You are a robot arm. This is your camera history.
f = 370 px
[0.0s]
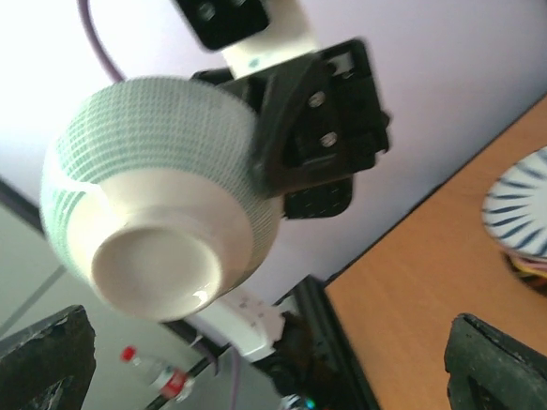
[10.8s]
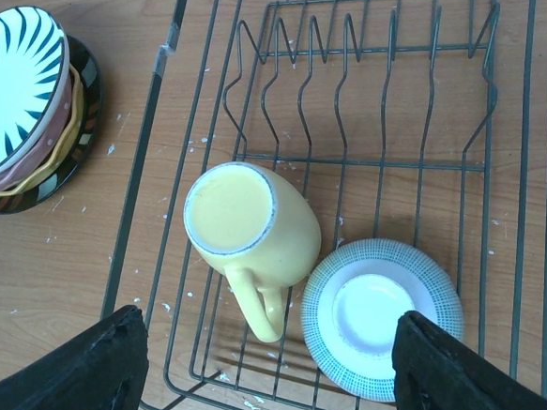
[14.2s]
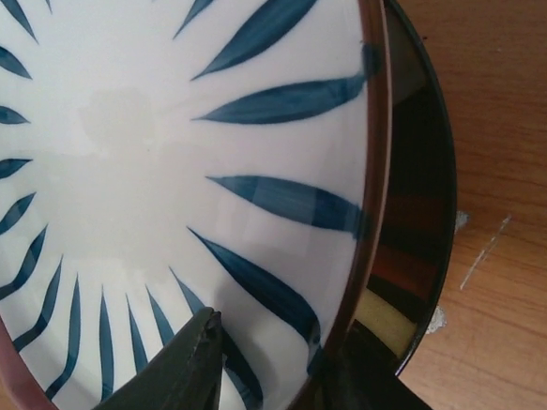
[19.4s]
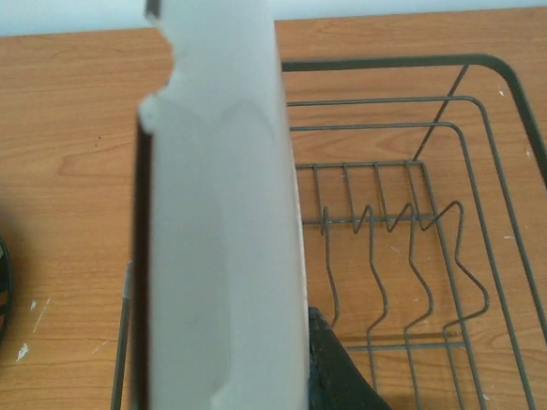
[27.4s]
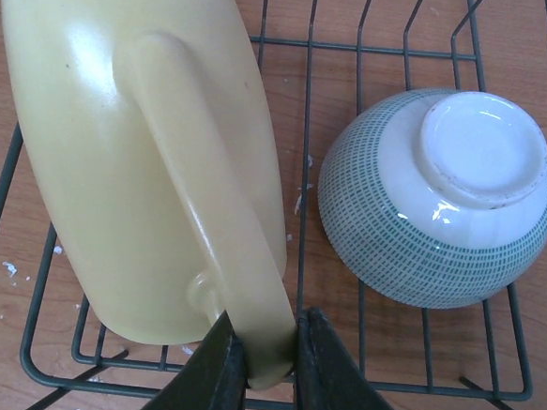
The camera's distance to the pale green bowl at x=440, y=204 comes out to one hundred forty-four millimetres.
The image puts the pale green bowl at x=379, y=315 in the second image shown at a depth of two hundred fifteen millimetres.
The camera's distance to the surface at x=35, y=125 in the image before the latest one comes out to three hundred ninety-eight millimetres.
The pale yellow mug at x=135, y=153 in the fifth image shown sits eighty-six millimetres from the camera.
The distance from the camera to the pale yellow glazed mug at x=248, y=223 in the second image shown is two hundred four millimetres.
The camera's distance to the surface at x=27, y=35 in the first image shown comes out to six hundred thirteen millimetres.
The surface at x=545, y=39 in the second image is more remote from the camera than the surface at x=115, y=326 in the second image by two hundred eighteen millimetres.
